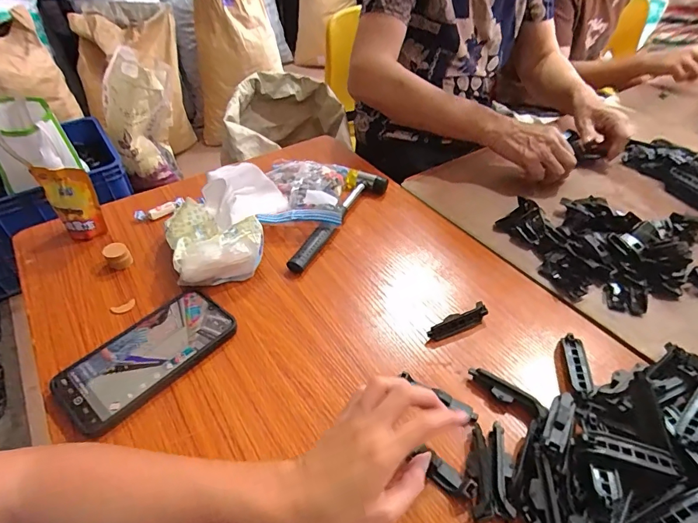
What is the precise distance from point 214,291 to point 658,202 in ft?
2.10

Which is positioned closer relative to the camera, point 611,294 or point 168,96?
point 611,294

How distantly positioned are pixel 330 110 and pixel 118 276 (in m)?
0.66

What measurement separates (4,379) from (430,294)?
130.9 cm

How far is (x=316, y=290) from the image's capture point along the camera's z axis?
495 millimetres

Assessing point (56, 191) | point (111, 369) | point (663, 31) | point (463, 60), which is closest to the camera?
point (111, 369)

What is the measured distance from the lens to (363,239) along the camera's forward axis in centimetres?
57.1

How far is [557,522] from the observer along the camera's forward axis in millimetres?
300

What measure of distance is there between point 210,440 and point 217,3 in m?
1.56

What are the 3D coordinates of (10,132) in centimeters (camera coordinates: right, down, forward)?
(-89.7, -34.3, 111.6)

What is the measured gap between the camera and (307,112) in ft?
3.60

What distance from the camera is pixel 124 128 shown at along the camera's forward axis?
63.37 inches

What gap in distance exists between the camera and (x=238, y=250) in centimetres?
47.6

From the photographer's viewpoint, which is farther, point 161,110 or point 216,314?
point 161,110

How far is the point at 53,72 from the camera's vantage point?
1.67 metres

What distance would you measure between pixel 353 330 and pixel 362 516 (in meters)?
0.20

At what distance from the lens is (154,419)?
379mm

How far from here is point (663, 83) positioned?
3.095 feet

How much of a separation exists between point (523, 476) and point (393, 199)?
1.323ft

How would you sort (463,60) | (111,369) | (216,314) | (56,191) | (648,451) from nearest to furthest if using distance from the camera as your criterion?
(648,451)
(111,369)
(216,314)
(56,191)
(463,60)

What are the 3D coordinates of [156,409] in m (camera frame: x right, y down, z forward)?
(-0.176, 0.135, 0.385)

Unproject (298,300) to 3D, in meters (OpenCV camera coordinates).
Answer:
(-0.058, 0.045, 0.484)

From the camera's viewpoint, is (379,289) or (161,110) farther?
(161,110)
